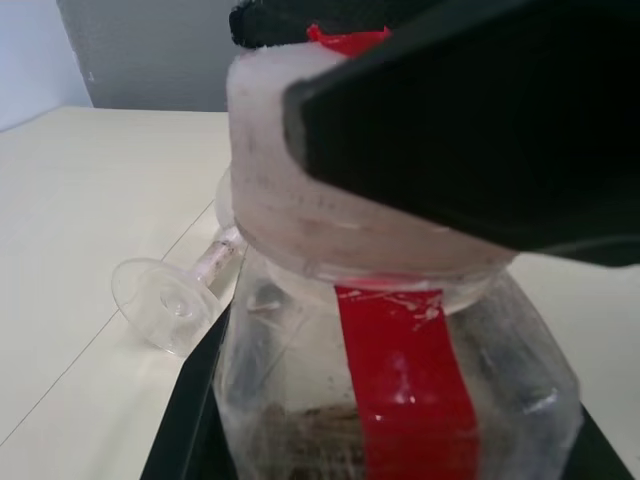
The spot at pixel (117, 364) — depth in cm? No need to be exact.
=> 23
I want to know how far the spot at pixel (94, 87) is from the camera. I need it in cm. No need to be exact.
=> 75
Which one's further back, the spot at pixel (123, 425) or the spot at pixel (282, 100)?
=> spot at pixel (123, 425)
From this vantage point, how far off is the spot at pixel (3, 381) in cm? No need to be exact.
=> 22
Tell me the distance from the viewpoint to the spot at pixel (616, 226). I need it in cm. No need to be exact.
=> 6
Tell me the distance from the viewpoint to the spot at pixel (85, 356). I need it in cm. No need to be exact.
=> 23
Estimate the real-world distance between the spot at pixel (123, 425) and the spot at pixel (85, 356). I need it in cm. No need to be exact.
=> 6
